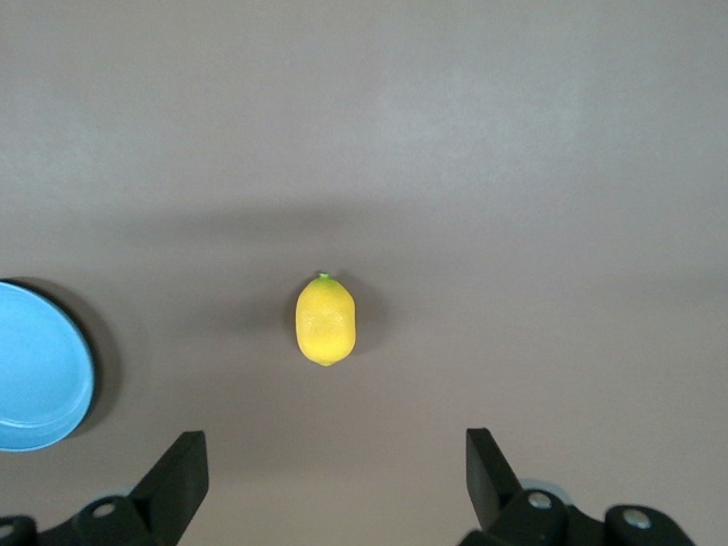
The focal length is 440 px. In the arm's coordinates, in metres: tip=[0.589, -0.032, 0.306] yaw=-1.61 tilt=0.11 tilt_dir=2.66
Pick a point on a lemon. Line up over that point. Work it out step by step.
Lemon: pixel (325, 322)
Where the gripper would land: (366, 270)
Gap right in the image ≈ -0.037 m
Gap up in the image ≈ -0.037 m
Image right, in the arm's axes = (cos(yaw), sin(yaw)) = (cos(-1.61), sin(-1.61)) = (-0.039, -0.999)
Image up, in the arm's axes = (-sin(yaw), cos(yaw)) = (0.999, -0.039)
Move = gap right × image right + gap up × image up = -0.037 × (-0.039, -0.999) + (-0.037) × (0.999, -0.039) = (-0.036, 0.038) m
Goal = tip + move = (0.589, -0.032) + (-0.036, 0.038) = (0.553, 0.006) m
Length of the move = √((-0.036)² + 0.038²) = 0.052 m
Lined up before the move (within 0.02 m)? 0.052 ≥ 0.02, so no
